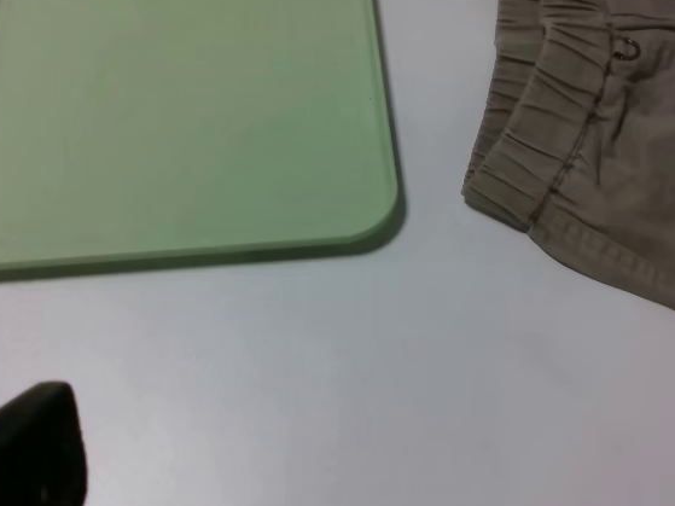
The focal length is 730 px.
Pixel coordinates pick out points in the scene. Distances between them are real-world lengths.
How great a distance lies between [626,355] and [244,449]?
19.6 cm

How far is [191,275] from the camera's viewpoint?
1.331ft

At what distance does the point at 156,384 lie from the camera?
374mm

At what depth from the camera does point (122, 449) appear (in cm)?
35.7

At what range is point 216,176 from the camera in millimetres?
436

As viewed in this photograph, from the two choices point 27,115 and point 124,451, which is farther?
point 27,115

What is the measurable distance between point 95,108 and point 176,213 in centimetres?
10.0

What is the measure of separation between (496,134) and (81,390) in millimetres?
263

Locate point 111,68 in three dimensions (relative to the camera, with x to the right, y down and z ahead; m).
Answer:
(-0.147, -0.121, 0.483)

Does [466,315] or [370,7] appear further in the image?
[370,7]

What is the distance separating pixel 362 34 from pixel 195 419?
0.908ft

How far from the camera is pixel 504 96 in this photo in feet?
1.406

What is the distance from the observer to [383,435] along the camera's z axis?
1.172 ft

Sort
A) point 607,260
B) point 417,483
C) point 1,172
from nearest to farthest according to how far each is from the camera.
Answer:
1. point 417,483
2. point 607,260
3. point 1,172

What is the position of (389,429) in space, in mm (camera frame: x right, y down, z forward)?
(25, 85, 358)

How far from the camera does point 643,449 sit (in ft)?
1.148

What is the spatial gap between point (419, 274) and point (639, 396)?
125mm

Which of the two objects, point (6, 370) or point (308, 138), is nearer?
point (6, 370)

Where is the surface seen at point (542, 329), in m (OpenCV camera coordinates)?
(0.107, 0.040, 0.383)

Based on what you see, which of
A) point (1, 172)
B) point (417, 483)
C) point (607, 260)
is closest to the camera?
point (417, 483)

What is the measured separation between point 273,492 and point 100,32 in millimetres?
330

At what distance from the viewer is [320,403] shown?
366 mm

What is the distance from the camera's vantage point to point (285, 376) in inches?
14.73
